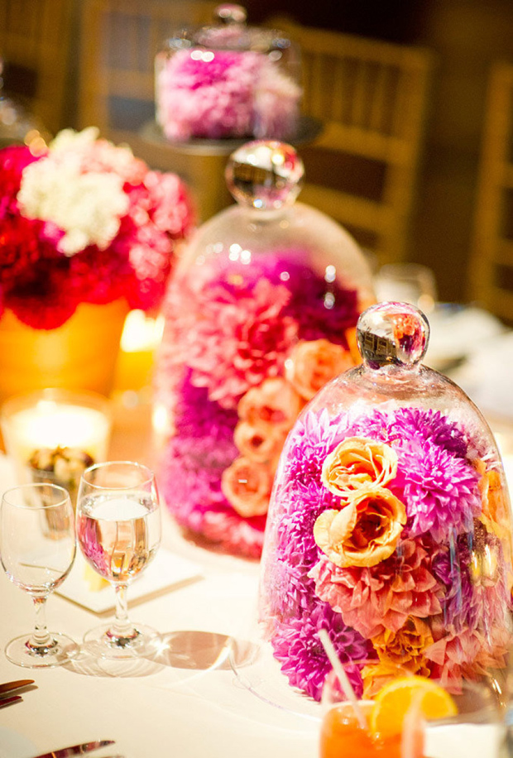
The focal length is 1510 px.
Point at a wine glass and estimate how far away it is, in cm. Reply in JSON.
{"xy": [119, 545], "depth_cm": 118.8}
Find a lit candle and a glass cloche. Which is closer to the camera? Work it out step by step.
Lit candle: pixel (59, 429), depth ≈ 152.2 cm
Glass cloche: pixel (252, 343), depth ≈ 134.8 cm
Comparison: 134.8 < 152.2
Closer to the camera: glass cloche
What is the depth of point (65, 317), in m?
1.524
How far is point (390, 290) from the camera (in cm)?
199.0
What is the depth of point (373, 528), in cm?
110.8
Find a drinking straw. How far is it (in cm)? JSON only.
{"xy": [342, 677], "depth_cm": 99.8}
